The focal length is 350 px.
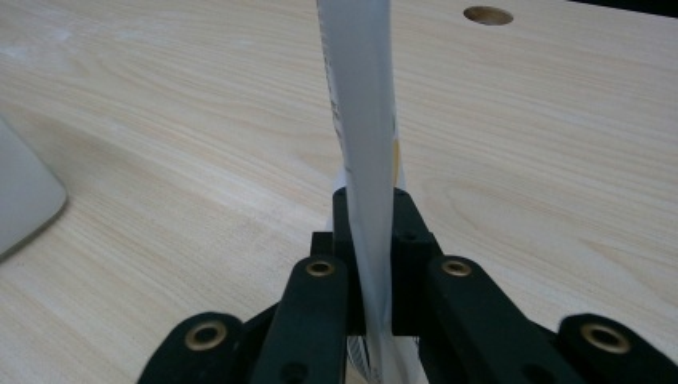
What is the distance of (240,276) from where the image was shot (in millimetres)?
159

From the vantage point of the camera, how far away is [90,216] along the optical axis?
0.182m

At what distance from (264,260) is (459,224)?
0.325 ft

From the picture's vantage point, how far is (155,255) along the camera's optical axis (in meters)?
0.166

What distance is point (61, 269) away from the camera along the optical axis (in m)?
0.161

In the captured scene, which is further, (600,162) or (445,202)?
(600,162)

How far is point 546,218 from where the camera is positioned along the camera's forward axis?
180mm

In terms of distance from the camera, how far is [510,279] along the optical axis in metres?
0.158

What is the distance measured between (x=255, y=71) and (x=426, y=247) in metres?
0.246

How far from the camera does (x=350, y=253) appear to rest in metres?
0.079

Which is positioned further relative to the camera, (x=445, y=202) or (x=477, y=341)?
(x=445, y=202)

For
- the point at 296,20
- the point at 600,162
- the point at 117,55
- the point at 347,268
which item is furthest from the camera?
the point at 296,20

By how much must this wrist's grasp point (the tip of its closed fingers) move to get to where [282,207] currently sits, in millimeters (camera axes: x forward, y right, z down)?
(74, -39, 2)

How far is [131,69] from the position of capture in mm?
283

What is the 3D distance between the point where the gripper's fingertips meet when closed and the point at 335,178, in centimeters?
8.8

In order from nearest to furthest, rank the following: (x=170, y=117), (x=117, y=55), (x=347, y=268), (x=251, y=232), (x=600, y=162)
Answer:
(x=347, y=268) < (x=251, y=232) < (x=600, y=162) < (x=170, y=117) < (x=117, y=55)

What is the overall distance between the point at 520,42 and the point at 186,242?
324 millimetres

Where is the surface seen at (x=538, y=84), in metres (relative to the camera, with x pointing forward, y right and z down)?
(0.268, 0.155, -0.084)

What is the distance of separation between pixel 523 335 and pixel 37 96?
33.6cm

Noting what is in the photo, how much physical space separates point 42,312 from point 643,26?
513mm

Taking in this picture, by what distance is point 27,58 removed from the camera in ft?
0.968

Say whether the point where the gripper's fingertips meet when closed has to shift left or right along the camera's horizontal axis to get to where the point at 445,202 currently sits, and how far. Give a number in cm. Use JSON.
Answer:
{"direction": "right", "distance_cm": 4.9}

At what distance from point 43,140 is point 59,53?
128 millimetres

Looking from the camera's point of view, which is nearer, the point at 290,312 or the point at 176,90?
the point at 290,312

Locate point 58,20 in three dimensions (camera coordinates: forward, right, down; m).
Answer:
(0.348, -0.282, -0.173)

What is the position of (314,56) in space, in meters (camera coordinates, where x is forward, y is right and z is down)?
(0.297, -0.021, -0.115)

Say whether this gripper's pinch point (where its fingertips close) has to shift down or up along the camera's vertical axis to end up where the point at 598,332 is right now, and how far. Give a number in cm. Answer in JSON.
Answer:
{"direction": "down", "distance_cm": 1.7}
